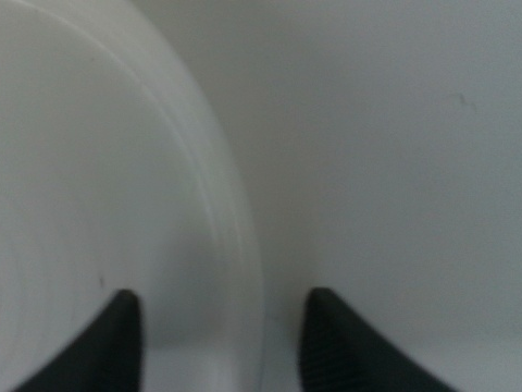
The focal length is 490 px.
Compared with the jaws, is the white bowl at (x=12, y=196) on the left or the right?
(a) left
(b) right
(a) left
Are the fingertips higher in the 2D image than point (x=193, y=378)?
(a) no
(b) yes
(b) yes
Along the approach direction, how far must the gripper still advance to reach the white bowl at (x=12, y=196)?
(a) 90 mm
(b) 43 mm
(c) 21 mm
(c) 21 mm
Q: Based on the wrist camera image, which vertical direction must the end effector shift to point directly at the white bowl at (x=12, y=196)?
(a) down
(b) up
(b) up
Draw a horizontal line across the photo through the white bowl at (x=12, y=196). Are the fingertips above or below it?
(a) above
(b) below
(b) below
